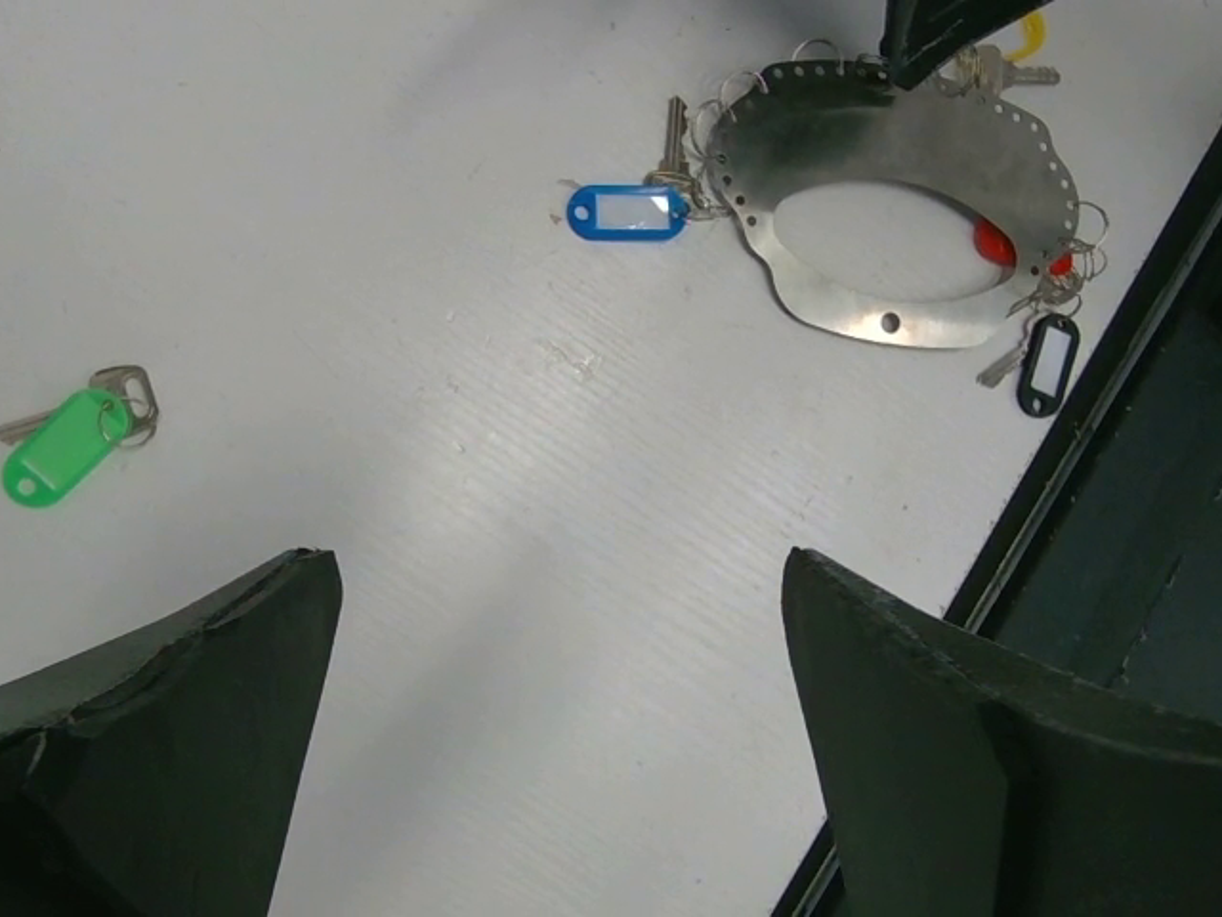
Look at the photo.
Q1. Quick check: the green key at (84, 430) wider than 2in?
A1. no

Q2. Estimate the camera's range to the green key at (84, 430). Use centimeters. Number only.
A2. 28.3

